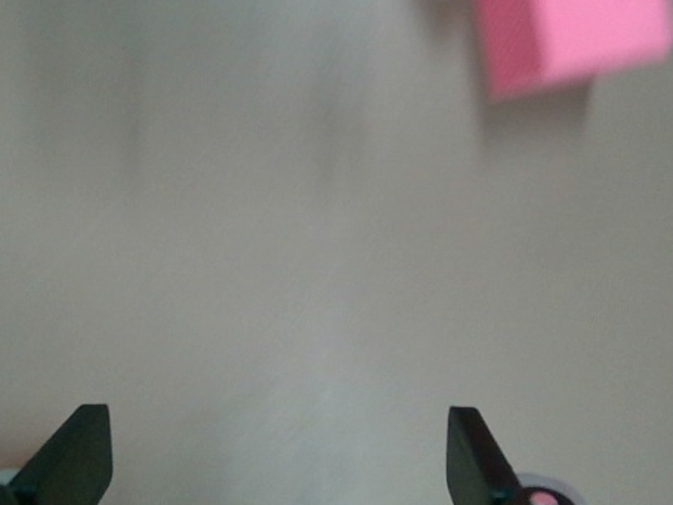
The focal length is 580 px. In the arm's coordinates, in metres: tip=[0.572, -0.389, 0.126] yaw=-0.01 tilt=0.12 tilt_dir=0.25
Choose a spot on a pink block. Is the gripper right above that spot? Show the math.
Pink block: pixel (574, 6)
Where the gripper would land: (266, 333)
Offset right in the image ≈ 0.135 m
Offset up in the image ≈ 0.148 m
Image right, in the arm's axes = (cos(yaw), sin(yaw)) = (cos(-0.01), sin(-0.01)) = (1.000, -0.010)
Image up, in the arm's axes = (-sin(yaw), cos(yaw)) = (0.010, 1.000)
Move = offset right × image right + offset up × image up = 0.135 × (1.000, -0.010) + 0.148 × (0.010, 1.000) = (0.136, 0.147) m
New position = tip + move = (0.572, -0.389) + (0.136, 0.147) = (0.708, -0.242) m
Length of the move = √(0.136² + 0.147²) = 0.200 m
Lined up (within 0.02 m)? 0.200 ≥ 0.02, so no
